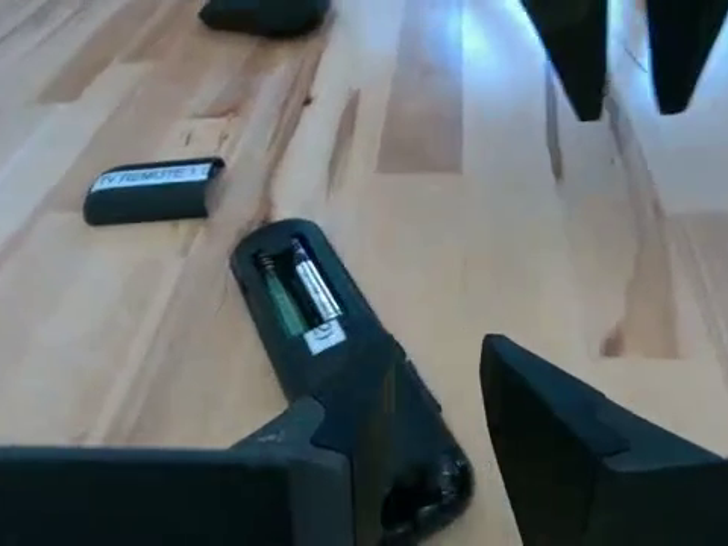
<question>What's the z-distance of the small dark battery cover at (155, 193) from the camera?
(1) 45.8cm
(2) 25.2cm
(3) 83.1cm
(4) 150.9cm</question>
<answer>2</answer>
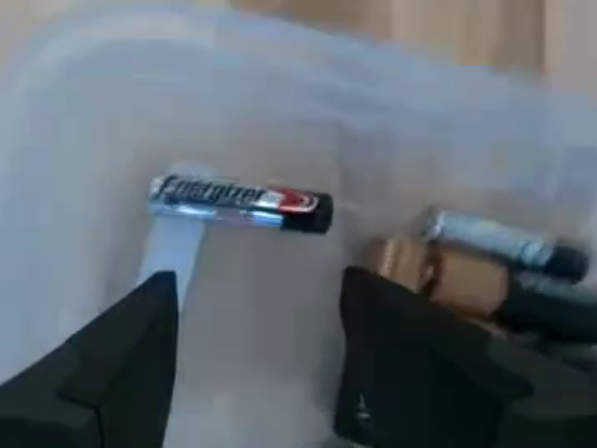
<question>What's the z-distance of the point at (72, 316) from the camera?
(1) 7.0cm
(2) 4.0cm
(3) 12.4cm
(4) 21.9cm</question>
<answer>3</answer>
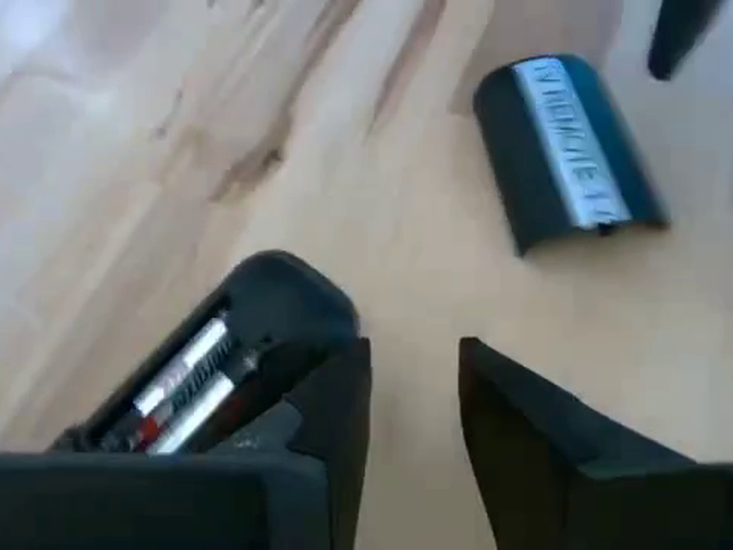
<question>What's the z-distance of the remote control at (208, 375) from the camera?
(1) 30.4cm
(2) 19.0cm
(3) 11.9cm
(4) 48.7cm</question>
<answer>3</answer>
